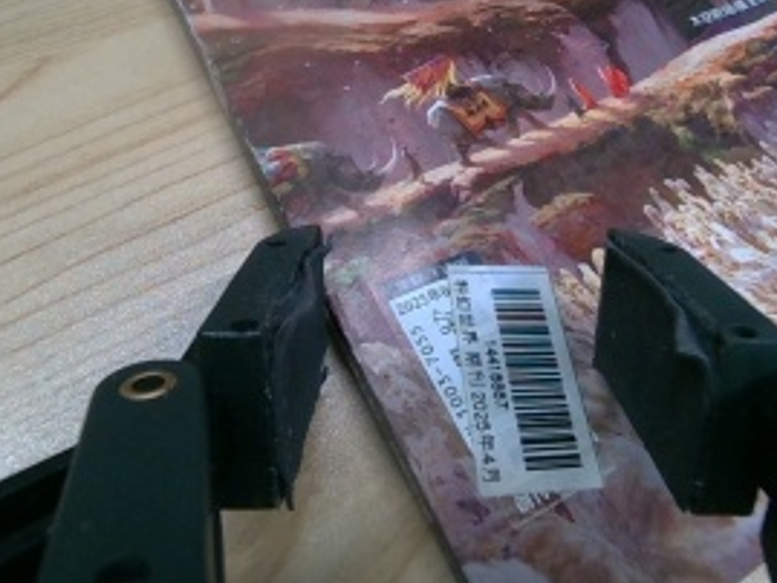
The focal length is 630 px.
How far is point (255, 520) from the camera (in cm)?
8.9
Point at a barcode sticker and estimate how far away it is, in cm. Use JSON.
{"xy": [521, 379], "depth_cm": 9.1}
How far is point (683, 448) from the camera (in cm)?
7.3
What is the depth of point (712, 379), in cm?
6.9
